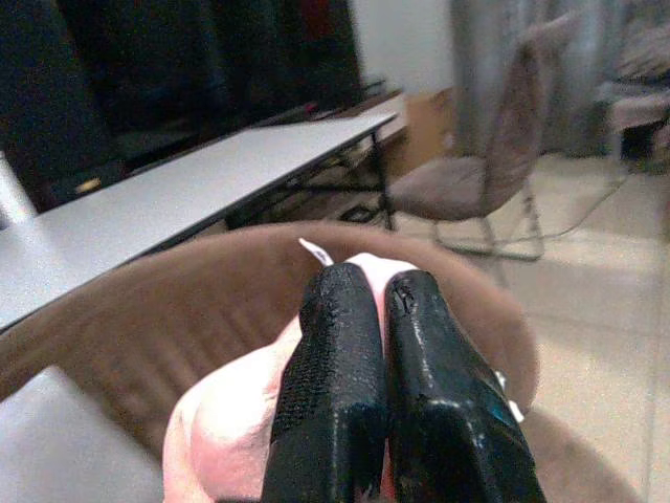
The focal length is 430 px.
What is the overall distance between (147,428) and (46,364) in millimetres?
145

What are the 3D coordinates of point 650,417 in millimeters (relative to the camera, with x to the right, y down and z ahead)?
(720, 383, 985)

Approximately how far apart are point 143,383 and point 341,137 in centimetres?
82.7

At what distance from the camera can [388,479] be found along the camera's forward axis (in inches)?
2.61

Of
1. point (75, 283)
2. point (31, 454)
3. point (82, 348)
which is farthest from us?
point (75, 283)

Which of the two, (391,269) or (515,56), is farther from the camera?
(515,56)

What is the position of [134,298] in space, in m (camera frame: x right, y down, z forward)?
(-0.287, 0.065, 0.600)

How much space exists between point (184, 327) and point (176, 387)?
0.264 ft

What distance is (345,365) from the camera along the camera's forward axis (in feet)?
0.21

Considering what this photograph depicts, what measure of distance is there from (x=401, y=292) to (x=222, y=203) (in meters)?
0.83

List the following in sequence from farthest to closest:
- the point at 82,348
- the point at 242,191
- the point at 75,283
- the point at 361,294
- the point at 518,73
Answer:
the point at 518,73
the point at 242,191
the point at 75,283
the point at 82,348
the point at 361,294

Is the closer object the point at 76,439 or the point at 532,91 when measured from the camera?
the point at 76,439

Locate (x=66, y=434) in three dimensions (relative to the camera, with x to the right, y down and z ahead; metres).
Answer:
(-0.263, 0.177, 0.412)

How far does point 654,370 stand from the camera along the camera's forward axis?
1093mm

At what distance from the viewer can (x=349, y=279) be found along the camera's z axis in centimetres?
8.2

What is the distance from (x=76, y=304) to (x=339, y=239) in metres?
0.39

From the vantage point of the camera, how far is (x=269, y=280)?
2.158 feet

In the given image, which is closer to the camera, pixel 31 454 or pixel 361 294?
pixel 361 294

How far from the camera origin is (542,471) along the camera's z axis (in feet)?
1.85

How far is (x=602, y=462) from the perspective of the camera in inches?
22.66

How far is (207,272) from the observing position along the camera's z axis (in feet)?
2.11

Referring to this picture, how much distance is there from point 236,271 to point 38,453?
328 millimetres

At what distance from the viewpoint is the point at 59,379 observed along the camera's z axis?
46.7 centimetres
